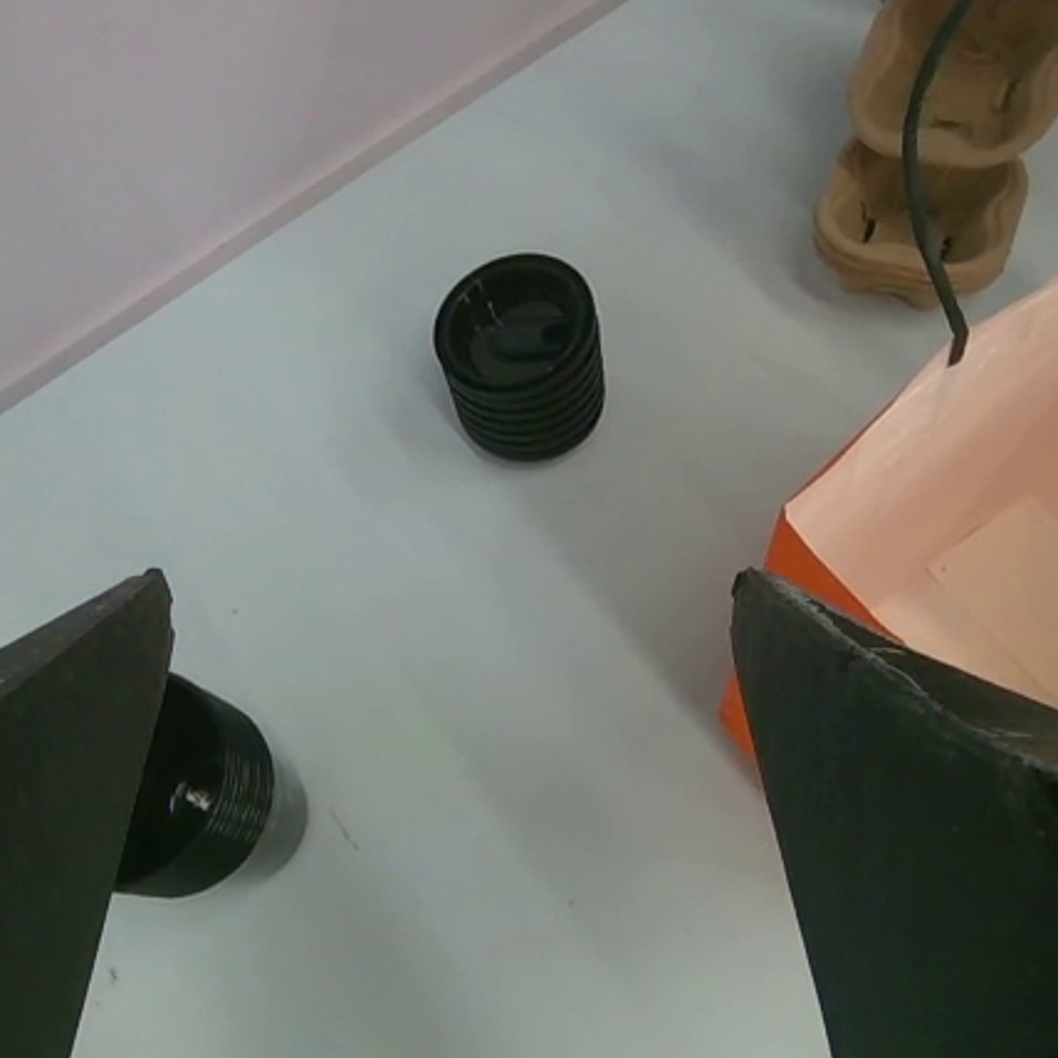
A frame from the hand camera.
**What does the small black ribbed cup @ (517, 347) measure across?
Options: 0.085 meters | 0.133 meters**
0.085 meters

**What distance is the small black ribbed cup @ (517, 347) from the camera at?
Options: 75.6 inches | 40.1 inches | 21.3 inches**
21.3 inches

